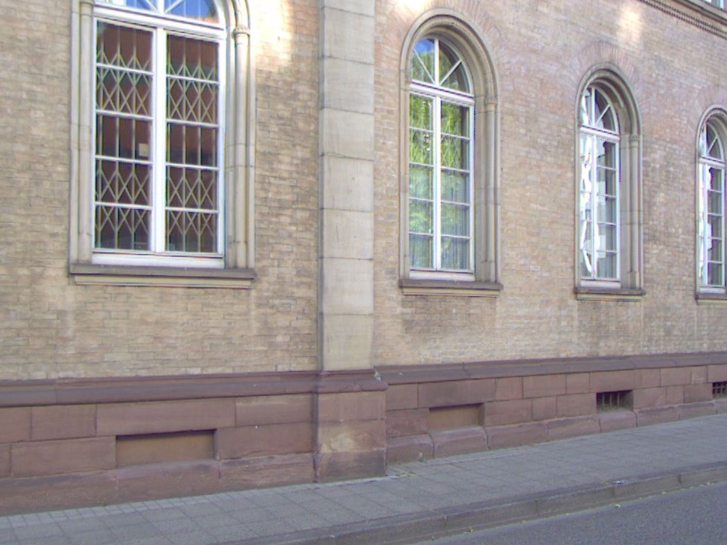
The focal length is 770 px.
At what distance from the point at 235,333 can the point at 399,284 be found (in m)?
2.03

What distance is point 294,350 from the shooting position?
684 centimetres

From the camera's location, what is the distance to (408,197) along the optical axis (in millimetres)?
8548

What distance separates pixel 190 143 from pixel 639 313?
6555 millimetres

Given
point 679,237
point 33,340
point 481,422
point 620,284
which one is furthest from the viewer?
point 679,237

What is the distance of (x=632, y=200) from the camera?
10828 millimetres

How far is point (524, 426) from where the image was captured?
29.2ft

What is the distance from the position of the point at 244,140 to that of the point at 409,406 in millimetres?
3081

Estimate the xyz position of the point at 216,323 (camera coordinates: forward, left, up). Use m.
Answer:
(6.47, 1.26, -0.41)

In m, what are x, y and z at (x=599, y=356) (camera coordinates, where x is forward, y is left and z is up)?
(10.10, -3.05, -1.06)

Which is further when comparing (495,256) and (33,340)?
(495,256)

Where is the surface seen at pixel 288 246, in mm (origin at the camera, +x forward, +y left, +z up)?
(6828, 676, 225)

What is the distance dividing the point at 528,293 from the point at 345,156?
10.9ft

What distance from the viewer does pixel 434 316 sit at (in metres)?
8.26

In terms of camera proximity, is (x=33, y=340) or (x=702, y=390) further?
(x=702, y=390)

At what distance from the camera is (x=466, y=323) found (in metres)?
8.57

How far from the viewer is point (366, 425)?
6.96 m

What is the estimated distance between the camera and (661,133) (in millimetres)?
11328

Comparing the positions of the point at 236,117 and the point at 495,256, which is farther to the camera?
the point at 495,256

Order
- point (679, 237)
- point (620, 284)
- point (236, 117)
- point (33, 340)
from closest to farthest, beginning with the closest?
point (33, 340), point (236, 117), point (620, 284), point (679, 237)

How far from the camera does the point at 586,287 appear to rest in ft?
32.9

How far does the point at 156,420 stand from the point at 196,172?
9.83 feet

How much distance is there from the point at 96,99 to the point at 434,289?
12.7 feet
